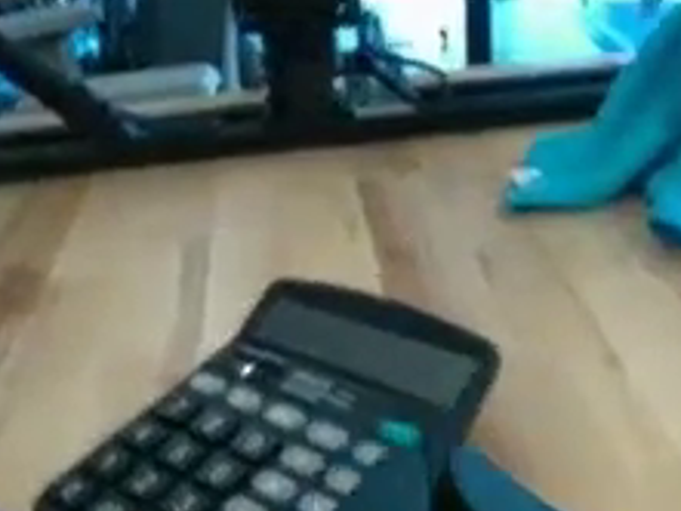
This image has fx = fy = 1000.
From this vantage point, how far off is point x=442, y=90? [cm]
approx. 77.0 centimetres
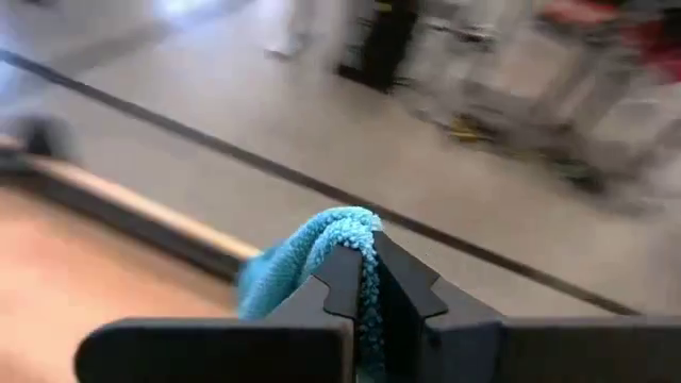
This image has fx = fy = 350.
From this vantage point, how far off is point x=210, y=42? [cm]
approx. 220.3 centimetres
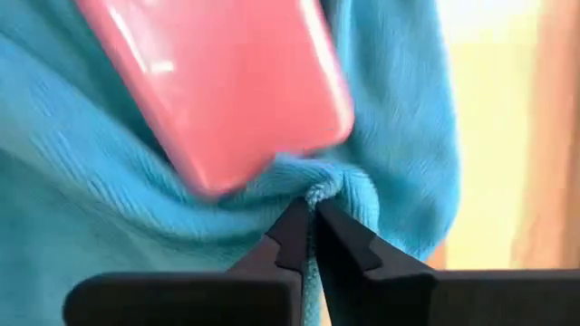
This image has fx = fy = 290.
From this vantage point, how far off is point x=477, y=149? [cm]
approx. 16.3 centimetres
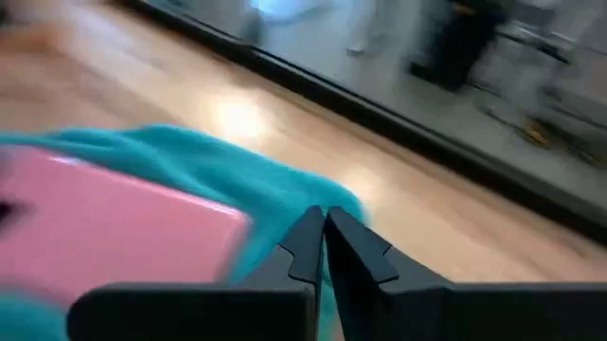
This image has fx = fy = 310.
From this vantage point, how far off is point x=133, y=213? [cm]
approx. 17.9 centimetres
